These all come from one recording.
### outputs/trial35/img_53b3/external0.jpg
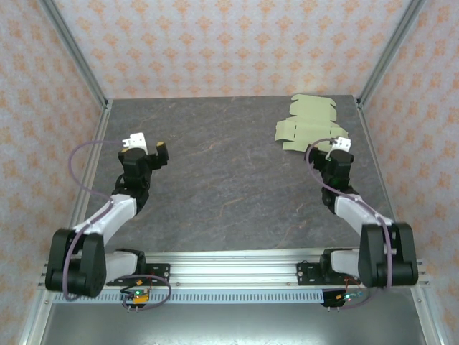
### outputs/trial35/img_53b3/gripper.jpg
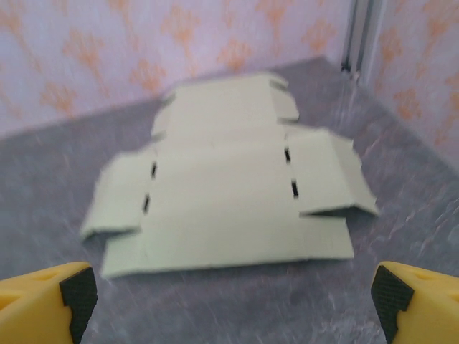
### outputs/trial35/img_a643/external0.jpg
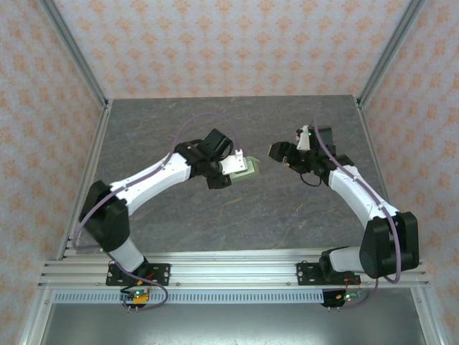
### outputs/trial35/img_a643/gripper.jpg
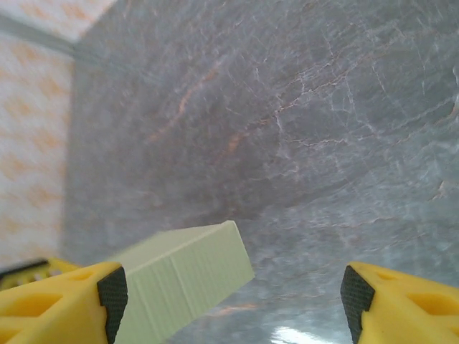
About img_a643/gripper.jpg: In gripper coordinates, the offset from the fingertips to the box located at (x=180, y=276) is 1.2 inches left, 2.1 inches down and 1.9 inches forward.
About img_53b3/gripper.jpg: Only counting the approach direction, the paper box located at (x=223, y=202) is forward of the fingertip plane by 6.3 inches.
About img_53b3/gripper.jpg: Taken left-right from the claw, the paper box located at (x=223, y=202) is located 0.4 inches left.
